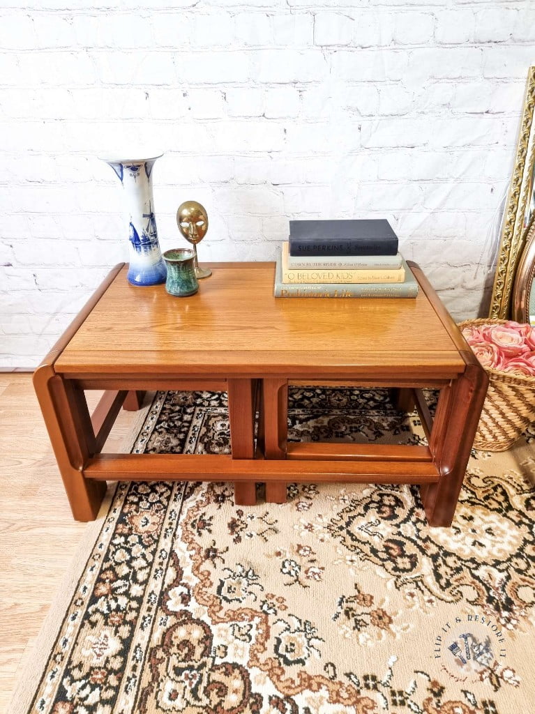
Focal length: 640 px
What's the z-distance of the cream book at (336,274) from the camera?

Estimated at 1.281 m.

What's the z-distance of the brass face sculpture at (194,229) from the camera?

Estimated at 1.328 m.

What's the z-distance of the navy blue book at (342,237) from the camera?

Estimated at 1.272 m.

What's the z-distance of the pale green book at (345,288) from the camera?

Estimated at 1.280 m.

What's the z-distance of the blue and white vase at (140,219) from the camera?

Estimated at 1.301 m.

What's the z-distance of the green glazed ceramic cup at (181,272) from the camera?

Estimated at 1.273 m.

